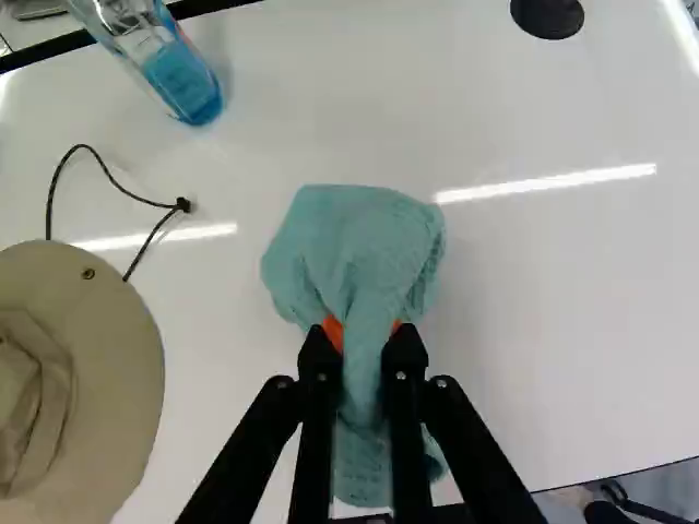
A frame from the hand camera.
If I'm looking through this camera, how far away is the surface at x=508, y=149?
a. 141 millimetres
b. 554 millimetres
c. 280 millimetres
c
Find the distance between the surface at x=642, y=187 and the camera.
a. 444 millimetres
b. 264 millimetres
b
Guess how far the surface at x=482, y=397 is from the lens.
a. 237 millimetres
b. 388 millimetres
c. 638 millimetres
a
Depth of the surface at x=422, y=229 from the viewer?
a. 140 millimetres
b. 67 millimetres
c. 292 millimetres
a
Let me know the depth of the surface at x=163, y=307.
a. 384 millimetres
b. 193 millimetres
c. 272 millimetres
d. 136 millimetres
c
